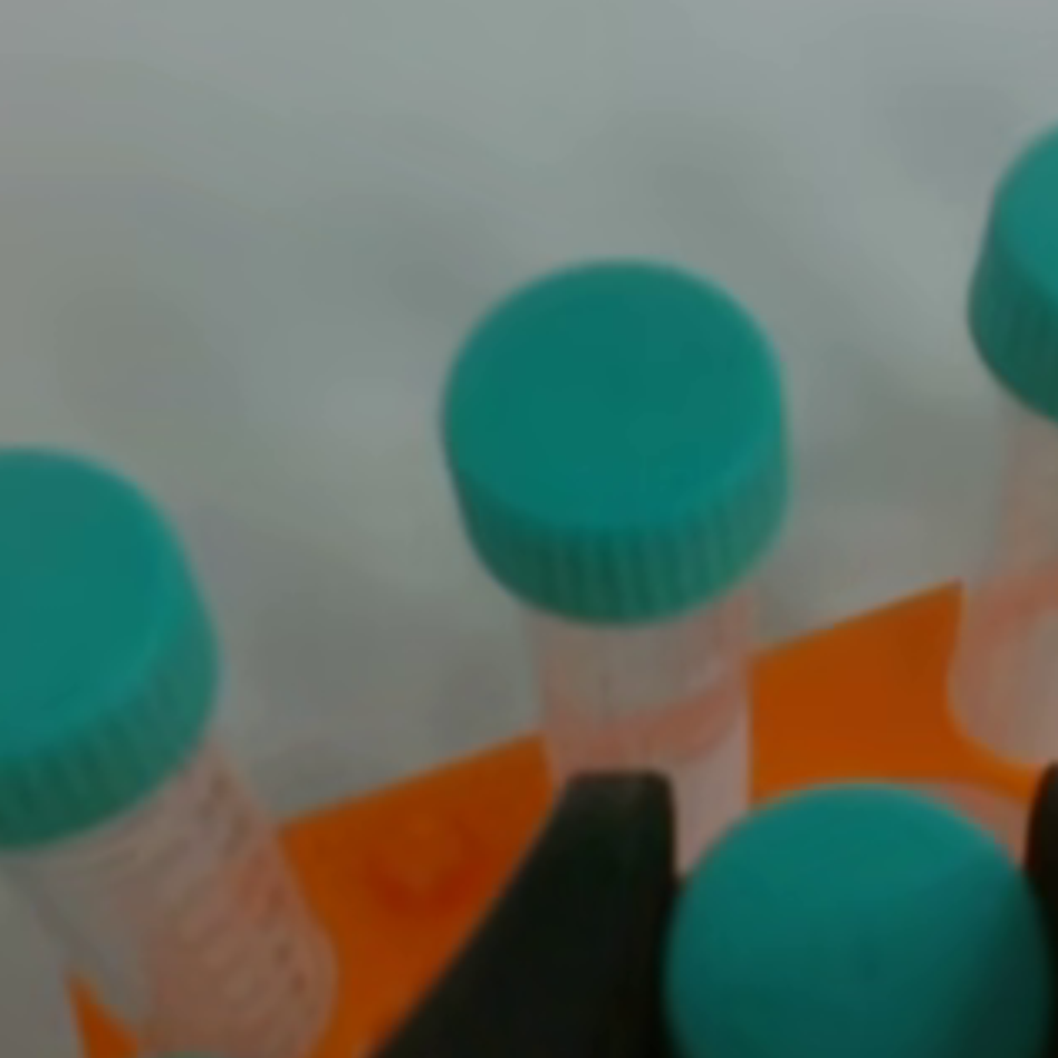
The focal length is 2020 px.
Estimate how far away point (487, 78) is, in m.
0.28
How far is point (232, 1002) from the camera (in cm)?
14.0
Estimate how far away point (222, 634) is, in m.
0.23
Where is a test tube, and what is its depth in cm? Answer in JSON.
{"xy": [855, 992], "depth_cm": 10.2}
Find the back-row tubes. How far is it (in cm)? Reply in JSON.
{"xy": [617, 453], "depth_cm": 11.1}
